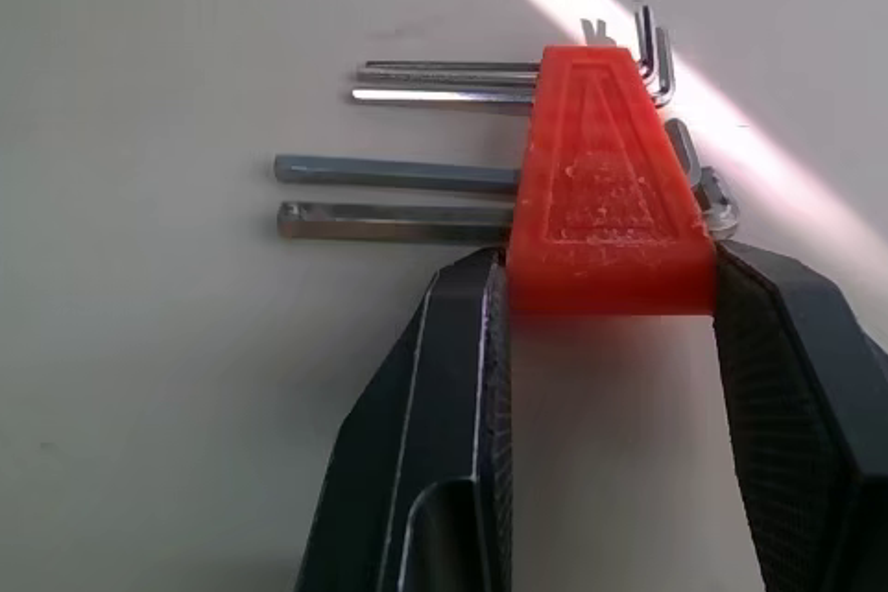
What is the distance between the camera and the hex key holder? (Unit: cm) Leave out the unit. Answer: 9.8
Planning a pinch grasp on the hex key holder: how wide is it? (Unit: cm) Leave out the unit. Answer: 2.3
